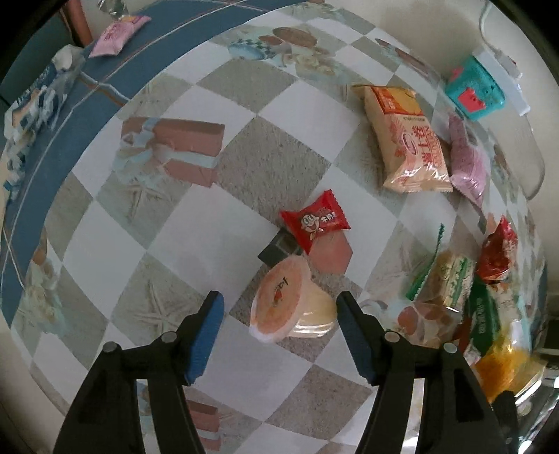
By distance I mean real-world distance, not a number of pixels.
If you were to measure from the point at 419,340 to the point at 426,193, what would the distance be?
4.97 inches

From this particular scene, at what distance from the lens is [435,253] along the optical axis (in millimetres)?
132

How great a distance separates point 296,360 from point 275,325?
0.161 feet

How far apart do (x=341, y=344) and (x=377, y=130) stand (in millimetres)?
159

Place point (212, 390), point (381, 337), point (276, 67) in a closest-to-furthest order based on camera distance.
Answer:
point (381, 337)
point (212, 390)
point (276, 67)

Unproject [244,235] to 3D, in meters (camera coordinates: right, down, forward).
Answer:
(-0.021, -0.002, 0.127)

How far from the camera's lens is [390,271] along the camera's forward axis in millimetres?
139

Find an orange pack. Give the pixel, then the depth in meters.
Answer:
[408,140], 0.121 meters

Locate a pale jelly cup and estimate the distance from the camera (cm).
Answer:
(293, 304), 9.5 cm

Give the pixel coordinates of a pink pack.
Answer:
(466, 164)

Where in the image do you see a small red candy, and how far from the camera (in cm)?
[314, 220], 11.8 cm

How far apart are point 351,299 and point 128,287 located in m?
0.136

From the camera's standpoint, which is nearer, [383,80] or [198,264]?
[198,264]

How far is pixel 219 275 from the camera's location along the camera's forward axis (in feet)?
0.403

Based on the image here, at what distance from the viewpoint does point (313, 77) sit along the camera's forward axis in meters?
0.150

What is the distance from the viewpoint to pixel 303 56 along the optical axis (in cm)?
15.3

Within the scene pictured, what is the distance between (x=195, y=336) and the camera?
7.6cm

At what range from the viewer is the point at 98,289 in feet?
0.353

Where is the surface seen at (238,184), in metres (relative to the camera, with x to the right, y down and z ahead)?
(-0.025, -0.035, 0.130)

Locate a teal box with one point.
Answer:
(474,87)

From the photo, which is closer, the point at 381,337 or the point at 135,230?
the point at 381,337

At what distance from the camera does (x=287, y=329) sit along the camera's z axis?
0.093 metres
